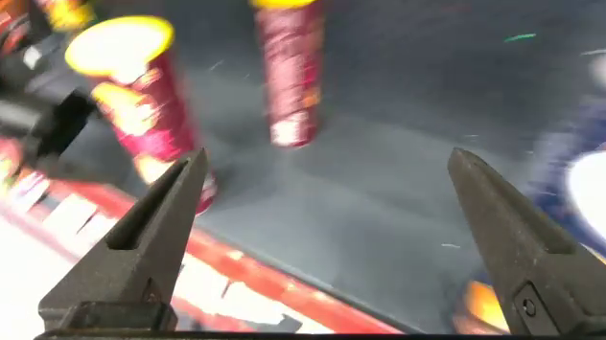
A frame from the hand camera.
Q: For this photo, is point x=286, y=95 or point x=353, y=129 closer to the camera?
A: point x=286, y=95
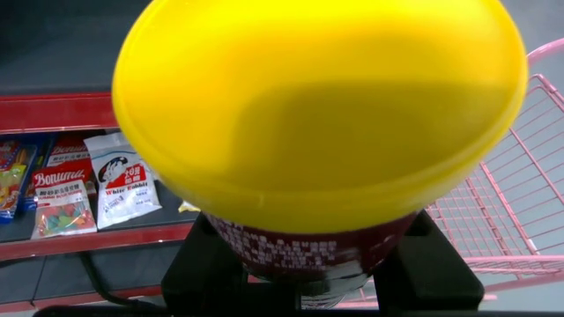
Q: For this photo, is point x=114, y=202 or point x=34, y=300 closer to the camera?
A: point x=114, y=202
